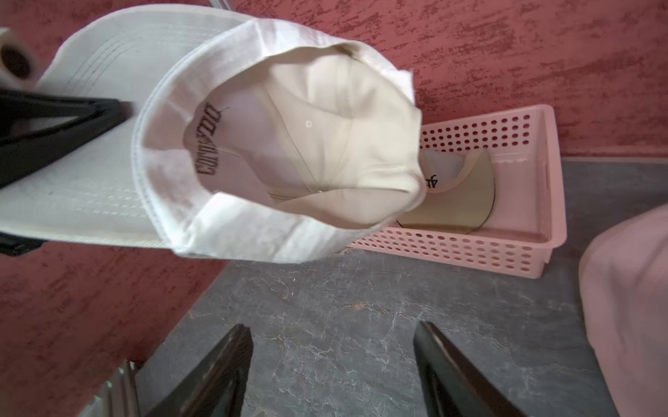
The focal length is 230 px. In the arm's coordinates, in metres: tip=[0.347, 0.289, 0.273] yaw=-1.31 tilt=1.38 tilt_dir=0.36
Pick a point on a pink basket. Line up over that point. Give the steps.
Pink basket: pixel (511, 246)
Spot straight below the gripper: below the picture
Offset right in the picture ≈ 0.136 m
Offset up in the picture ≈ 0.139 m
Picture right, in the arm's axes = (cos(yaw), sin(yaw)) = (cos(-1.31), sin(-1.31)) = (0.258, -0.966)
Picture up, in the arm's axes = (-sin(yaw), cos(yaw)) = (0.966, 0.258)
Move = offset right × picture right + offset up × picture up = 0.136 × (0.258, -0.966) + 0.139 × (0.966, 0.258) = (0.169, -0.096) m
Target = tip + move = (0.347, 0.289) + (0.169, -0.096) = (0.516, 0.193) m
Length of the move = √(0.169² + (-0.096)²) = 0.194 m
Lined up before the move (within 0.02 m)? 0.194 ≥ 0.02, so no
